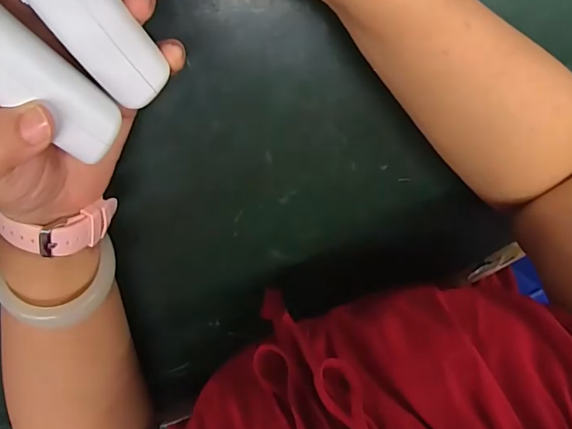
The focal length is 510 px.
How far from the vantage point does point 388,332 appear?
0.762 feet

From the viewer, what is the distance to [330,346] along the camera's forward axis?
0.240 m

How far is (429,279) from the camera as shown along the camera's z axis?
14.83 inches

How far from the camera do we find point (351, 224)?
1.101 ft

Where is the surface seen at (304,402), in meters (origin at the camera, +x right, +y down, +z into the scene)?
(0.004, 0.084, 0.222)

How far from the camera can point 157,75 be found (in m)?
0.196

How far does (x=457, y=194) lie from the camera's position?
34.0 centimetres

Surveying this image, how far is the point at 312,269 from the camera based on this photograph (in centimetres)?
34.7

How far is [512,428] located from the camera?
17.8 cm

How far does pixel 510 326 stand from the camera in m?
0.216

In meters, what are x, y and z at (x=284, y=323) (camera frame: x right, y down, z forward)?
(-0.003, 0.055, 0.257)
